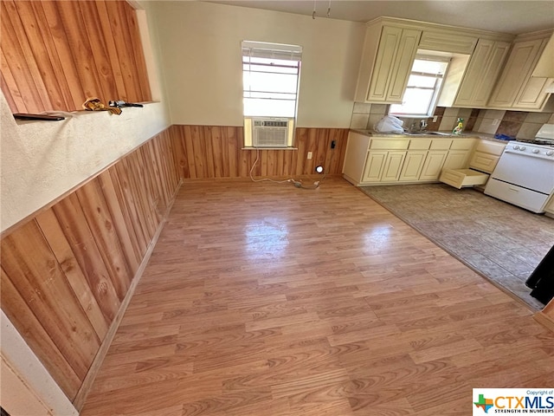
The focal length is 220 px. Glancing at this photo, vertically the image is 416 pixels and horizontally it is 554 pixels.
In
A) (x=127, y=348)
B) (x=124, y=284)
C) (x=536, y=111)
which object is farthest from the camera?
(x=536, y=111)

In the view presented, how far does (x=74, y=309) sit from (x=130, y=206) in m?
0.83

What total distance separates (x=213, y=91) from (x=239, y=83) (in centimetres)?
38

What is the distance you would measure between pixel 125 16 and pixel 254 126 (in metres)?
1.78

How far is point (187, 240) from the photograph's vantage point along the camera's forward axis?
2.17 meters

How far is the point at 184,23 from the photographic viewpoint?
2.70 m

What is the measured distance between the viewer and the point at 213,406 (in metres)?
1.03

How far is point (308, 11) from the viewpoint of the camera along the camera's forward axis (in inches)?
110

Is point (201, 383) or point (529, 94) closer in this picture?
point (201, 383)

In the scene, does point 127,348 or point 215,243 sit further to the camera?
point 215,243

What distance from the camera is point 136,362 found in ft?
3.86

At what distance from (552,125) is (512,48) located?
51.6 inches

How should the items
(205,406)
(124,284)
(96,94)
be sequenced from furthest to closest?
(96,94)
(124,284)
(205,406)

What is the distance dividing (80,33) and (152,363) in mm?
2408

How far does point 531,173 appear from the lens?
9.56 feet

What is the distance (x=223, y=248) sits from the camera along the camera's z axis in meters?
2.07

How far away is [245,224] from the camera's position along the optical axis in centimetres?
246

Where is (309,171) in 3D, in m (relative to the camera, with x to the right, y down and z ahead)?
(0.58, -0.65, 3.92)

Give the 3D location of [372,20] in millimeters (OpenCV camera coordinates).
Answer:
(1280, -2507, 2961)

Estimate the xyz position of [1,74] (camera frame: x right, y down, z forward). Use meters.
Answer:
(-2.00, -0.96, 1.60)

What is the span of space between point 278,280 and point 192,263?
0.75m

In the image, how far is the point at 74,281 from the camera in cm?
104

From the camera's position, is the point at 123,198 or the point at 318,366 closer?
the point at 318,366
